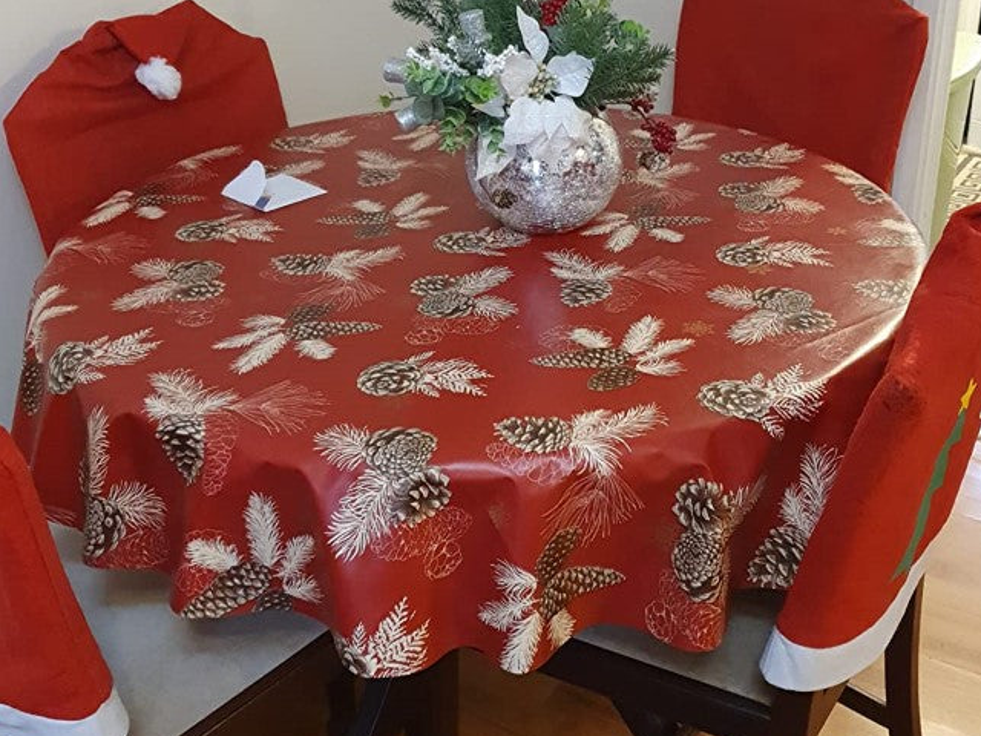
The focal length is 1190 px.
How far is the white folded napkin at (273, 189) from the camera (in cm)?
175.4
